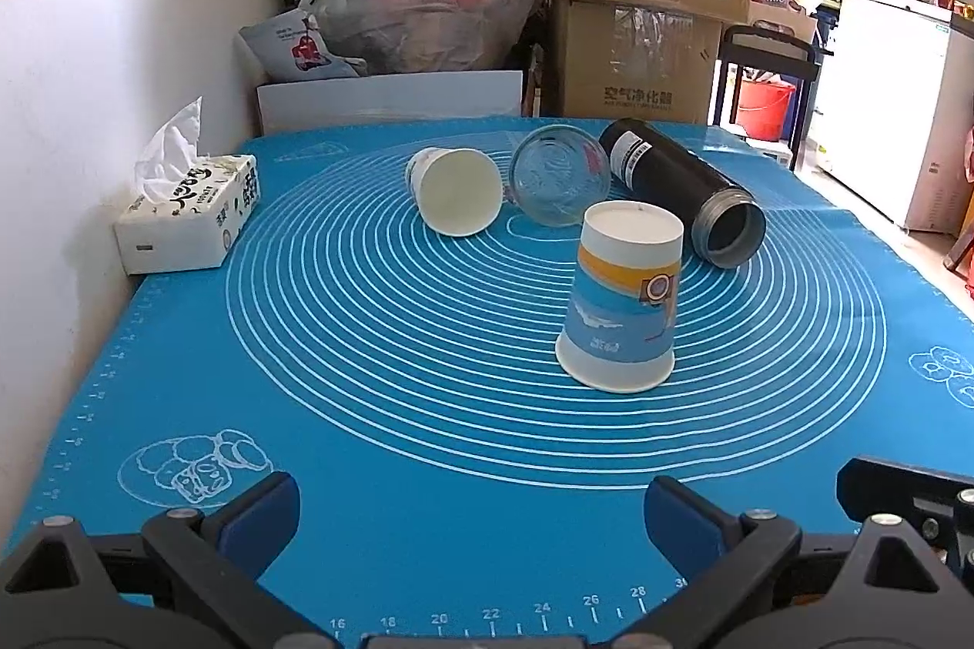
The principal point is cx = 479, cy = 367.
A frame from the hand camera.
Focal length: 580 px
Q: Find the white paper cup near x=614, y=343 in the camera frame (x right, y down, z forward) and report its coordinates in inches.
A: (2.7, 0.0, 11.4)
